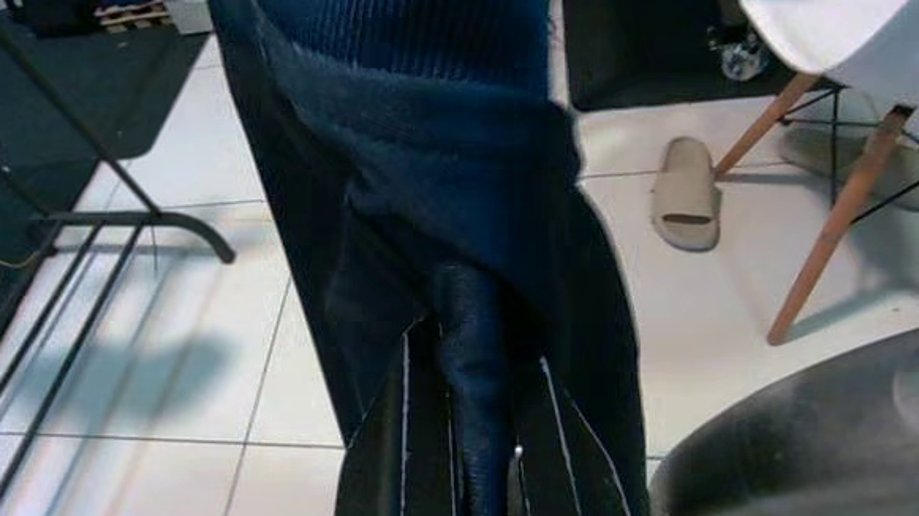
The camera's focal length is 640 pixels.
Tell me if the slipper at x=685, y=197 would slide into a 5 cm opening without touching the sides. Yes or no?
no

